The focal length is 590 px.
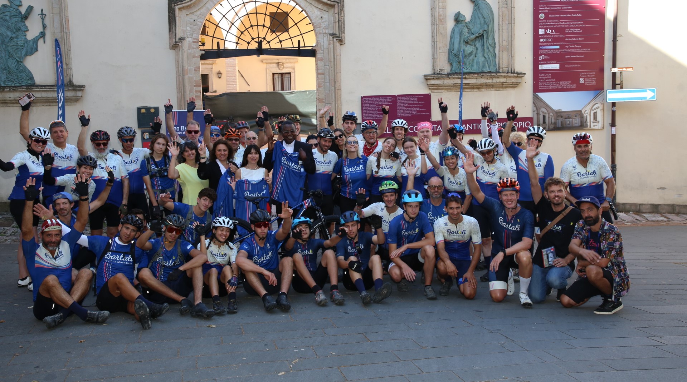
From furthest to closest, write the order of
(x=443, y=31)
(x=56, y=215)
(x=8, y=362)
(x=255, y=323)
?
(x=443, y=31)
(x=56, y=215)
(x=255, y=323)
(x=8, y=362)

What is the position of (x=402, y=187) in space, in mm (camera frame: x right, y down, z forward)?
(837, -56, 8359)

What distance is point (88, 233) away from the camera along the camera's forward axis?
11922mm

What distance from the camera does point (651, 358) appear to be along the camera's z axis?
485 centimetres

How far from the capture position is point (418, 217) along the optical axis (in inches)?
284

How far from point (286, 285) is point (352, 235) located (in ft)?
3.19

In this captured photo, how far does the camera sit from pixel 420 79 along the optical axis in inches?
548

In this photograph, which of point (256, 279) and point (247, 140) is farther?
point (247, 140)

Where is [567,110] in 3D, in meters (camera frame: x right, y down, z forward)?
(5.36, -1.93, 14.16)

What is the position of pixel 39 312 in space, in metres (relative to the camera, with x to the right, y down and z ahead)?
(-3.07, 1.23, 5.98)

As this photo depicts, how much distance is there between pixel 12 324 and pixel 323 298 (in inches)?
127

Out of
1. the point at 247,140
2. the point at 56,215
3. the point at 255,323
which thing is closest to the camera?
the point at 255,323

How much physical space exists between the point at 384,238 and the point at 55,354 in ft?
12.6

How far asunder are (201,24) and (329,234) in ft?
25.5

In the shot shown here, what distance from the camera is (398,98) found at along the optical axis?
45.6 feet

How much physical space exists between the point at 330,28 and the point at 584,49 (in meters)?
6.04

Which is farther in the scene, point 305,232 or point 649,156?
point 649,156

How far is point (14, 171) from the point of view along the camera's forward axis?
12906mm

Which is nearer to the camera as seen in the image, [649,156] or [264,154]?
[264,154]

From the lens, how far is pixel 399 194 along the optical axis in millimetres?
8438

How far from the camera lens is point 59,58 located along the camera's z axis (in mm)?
10000

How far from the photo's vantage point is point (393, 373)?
15.0ft

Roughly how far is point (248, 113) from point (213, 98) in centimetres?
98
